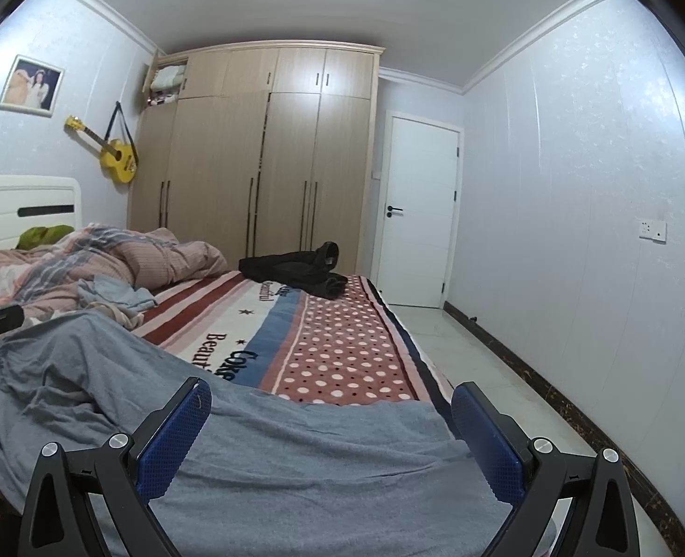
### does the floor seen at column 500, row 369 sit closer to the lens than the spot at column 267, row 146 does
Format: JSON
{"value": true}

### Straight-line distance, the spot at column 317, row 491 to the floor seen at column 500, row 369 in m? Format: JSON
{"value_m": 1.86}

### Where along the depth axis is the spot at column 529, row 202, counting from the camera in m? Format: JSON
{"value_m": 1.69}

